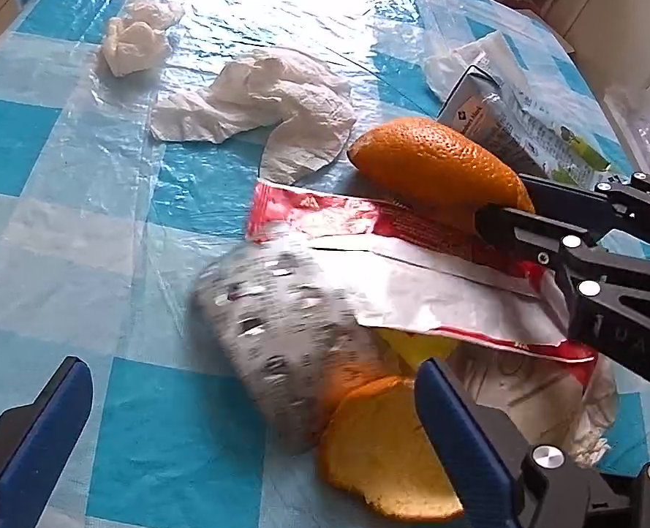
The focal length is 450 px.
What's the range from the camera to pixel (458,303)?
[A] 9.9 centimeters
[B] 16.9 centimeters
B
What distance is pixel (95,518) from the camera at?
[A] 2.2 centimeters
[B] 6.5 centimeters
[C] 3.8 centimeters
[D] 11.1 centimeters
D
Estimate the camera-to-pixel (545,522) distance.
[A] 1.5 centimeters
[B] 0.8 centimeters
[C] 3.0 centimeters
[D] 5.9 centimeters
D
